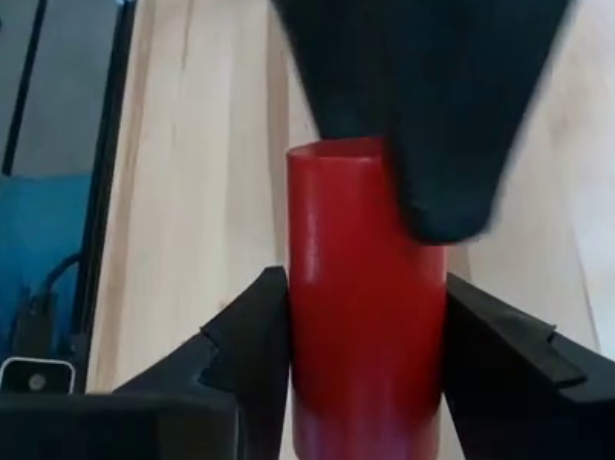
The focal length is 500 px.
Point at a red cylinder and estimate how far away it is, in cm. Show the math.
Pixel: (366, 277)
Endpoints: (290, 310), (445, 307)
Span in the image = √((445 − 290)² + (310 − 307)²) = 155 px
Actual span ≈ 2.7 cm
Distance = focal length × actual span ÷ span in the image = 500 × 2.7 ÷ 155 = 8.7 cm
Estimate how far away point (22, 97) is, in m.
1.99
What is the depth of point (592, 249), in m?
0.20
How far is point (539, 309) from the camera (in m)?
0.20
